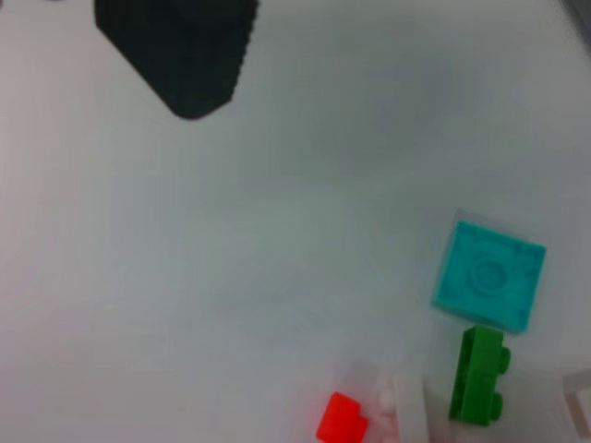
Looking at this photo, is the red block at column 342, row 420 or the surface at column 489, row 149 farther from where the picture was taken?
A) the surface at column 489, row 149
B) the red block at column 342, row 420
A
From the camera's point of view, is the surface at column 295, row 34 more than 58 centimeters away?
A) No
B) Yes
A
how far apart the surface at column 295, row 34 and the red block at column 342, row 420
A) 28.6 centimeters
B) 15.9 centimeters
B
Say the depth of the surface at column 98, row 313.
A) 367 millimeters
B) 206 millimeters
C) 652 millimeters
B
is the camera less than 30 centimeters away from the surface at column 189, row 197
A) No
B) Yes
B
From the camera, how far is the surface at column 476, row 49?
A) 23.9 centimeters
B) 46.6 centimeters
A
